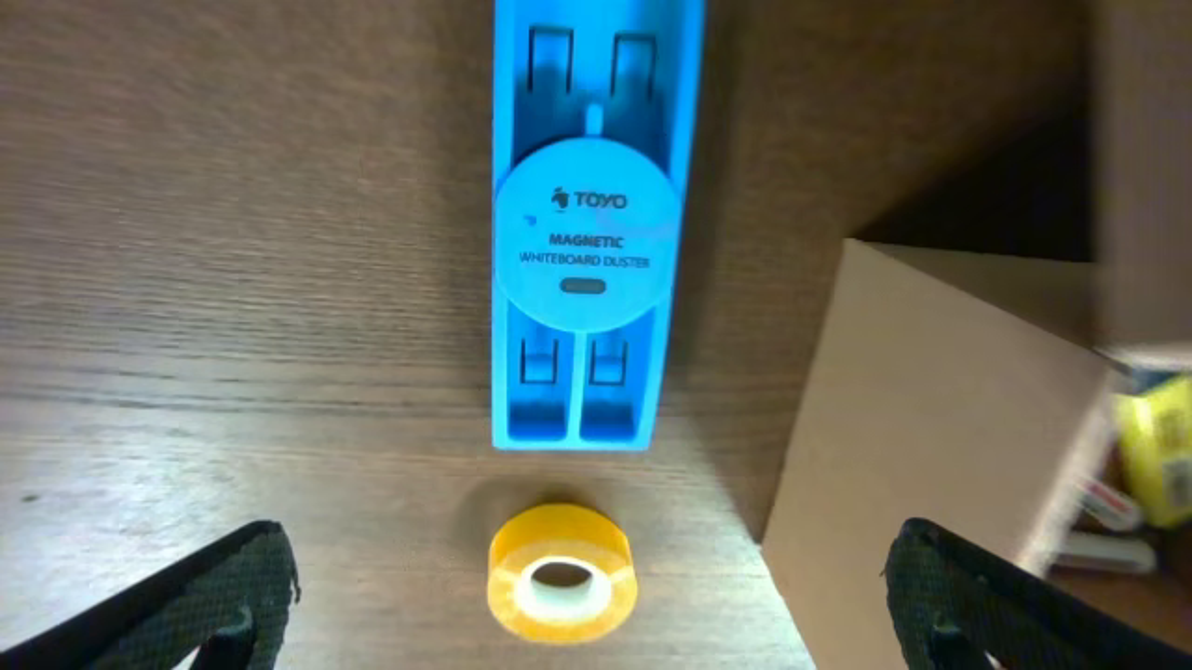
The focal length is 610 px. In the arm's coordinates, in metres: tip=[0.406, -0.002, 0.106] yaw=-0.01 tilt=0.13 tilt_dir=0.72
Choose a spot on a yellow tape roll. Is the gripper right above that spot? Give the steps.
Yellow tape roll: pixel (555, 538)
Where the gripper would land: (567, 339)
Gap right in the image ≈ -0.005 m
Gap up in the image ≈ -0.081 m
Image right, in the arm's axes = (cos(yaw), sin(yaw)) = (cos(-0.01), sin(-0.01)) = (1.000, -0.010)
Image up, in the arm's axes = (-sin(yaw), cos(yaw)) = (0.010, 1.000)
Move = gap right × image right + gap up × image up = -0.005 × (1.000, -0.010) + (-0.081) × (0.010, 1.000) = (-0.006, -0.081) m
Target = tip + move = (0.406, -0.002) + (-0.006, -0.081) = (0.400, -0.083) m
Length of the move = √((-0.006)² + (-0.081)²) = 0.081 m
Lined up (within 0.02 m)? 0.081 ≥ 0.02, so no
